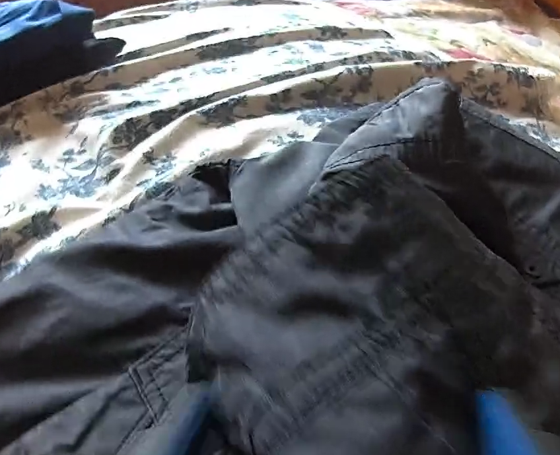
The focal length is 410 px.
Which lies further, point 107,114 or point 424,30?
point 424,30

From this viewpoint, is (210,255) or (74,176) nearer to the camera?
(210,255)

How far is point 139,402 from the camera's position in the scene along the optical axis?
0.450ft

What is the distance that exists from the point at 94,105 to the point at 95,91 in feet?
0.13

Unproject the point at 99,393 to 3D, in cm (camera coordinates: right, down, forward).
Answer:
(-7.2, 6.0, 13.7)

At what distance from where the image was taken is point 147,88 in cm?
35.9

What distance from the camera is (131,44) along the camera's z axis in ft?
1.48

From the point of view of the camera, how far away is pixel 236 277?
0.424ft

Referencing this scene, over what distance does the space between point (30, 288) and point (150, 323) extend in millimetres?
60

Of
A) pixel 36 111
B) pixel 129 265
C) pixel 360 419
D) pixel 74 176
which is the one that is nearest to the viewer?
pixel 360 419

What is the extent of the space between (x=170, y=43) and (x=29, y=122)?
215mm

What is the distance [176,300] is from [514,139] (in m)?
0.30

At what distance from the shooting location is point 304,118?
12.64 inches

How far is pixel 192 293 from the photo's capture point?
18.0 centimetres

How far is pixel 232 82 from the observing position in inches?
14.46

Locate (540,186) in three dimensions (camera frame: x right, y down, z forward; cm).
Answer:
(20.1, -3.8, 27.2)

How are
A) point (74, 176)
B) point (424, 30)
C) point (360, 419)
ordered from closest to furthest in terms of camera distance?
point (360, 419) → point (74, 176) → point (424, 30)

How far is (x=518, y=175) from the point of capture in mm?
277

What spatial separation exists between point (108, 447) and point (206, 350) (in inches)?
2.14

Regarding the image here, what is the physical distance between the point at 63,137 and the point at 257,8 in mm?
441

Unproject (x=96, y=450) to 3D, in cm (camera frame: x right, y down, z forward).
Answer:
(-6.8, 7.4, 11.7)

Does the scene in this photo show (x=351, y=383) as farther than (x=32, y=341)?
No

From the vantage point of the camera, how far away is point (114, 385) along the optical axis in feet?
0.46
